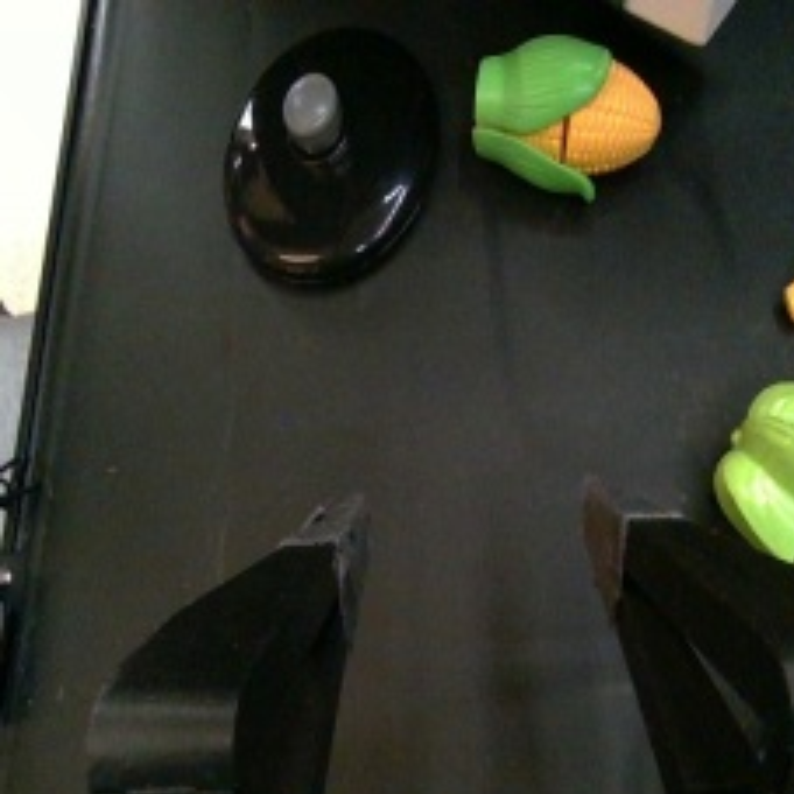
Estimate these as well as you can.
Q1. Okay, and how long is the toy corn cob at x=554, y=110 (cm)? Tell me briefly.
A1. Measured along its longest side, the toy corn cob at x=554, y=110 is about 8 cm.

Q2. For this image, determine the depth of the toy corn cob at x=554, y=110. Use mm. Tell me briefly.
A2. From the viewpoint of this photo, the toy corn cob at x=554, y=110 is 229 mm away.

